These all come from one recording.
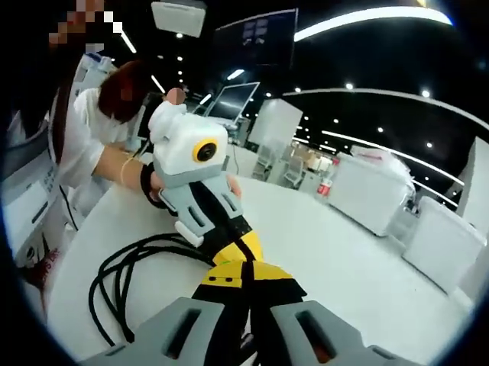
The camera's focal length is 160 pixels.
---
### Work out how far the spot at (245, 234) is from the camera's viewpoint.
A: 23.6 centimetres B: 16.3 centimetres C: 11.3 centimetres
B

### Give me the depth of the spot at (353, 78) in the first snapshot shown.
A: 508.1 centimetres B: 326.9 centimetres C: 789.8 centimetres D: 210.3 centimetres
D

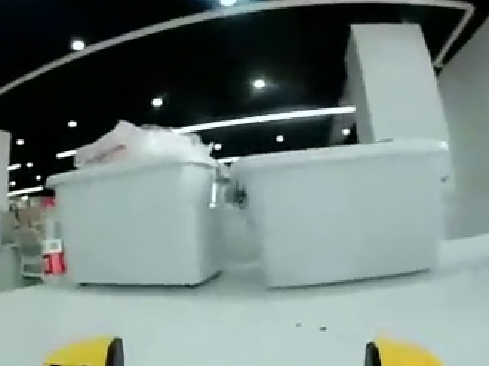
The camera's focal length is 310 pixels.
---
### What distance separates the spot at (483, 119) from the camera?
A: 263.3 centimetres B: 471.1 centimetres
A

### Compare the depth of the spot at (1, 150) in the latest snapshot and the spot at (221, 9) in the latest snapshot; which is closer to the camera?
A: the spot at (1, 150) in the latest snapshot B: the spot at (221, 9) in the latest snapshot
B

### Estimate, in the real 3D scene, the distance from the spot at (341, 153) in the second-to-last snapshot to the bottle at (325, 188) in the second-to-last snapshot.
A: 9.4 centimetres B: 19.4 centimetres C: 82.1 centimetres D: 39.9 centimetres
B

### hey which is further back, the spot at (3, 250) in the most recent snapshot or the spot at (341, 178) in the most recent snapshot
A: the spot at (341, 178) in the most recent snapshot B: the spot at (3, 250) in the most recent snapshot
B

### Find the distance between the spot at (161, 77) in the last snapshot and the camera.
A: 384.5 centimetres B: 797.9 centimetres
A

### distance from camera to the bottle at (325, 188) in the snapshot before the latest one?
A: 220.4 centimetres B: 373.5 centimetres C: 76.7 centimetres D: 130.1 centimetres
C

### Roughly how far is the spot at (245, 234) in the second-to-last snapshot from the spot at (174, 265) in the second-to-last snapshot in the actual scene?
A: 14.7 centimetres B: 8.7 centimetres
B

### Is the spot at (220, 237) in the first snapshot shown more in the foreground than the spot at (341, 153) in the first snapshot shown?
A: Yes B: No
A

